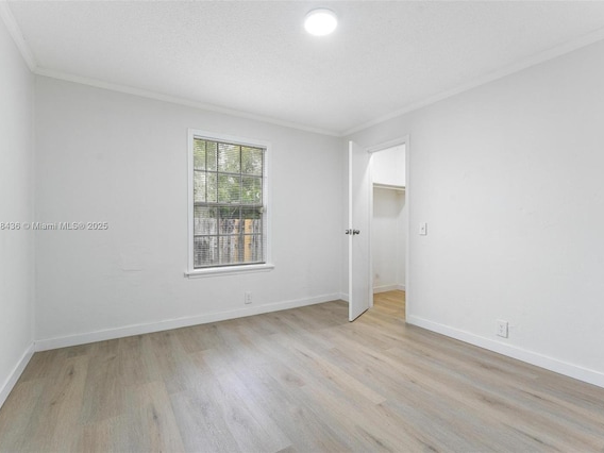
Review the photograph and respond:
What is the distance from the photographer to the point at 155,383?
2.22m

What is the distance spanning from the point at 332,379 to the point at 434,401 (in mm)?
698

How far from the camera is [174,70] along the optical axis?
2.74 m

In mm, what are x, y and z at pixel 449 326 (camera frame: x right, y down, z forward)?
(1509, 1026, 3071)

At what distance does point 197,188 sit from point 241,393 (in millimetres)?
2300

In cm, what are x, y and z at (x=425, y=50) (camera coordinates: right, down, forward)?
(97, -138, 236)

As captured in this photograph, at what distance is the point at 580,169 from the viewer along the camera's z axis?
2.18 meters

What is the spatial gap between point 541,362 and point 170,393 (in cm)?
280

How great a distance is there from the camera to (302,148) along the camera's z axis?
425 centimetres

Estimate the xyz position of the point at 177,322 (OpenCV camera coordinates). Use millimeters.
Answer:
(-1345, 1040, 3351)

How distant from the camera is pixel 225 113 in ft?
12.0

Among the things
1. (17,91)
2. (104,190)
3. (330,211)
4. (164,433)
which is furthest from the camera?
(330,211)

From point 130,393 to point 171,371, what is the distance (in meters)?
0.34

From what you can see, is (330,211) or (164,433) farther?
(330,211)

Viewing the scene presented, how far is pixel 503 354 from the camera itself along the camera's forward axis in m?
2.61

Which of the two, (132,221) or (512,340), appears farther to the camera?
(132,221)

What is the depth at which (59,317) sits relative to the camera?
9.34 feet

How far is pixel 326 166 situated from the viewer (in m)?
4.48

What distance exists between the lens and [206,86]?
10.0 feet

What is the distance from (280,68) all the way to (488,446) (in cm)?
299

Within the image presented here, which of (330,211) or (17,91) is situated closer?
(17,91)

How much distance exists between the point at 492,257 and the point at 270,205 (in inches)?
99.7

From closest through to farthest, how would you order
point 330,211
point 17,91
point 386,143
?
point 17,91 < point 386,143 < point 330,211
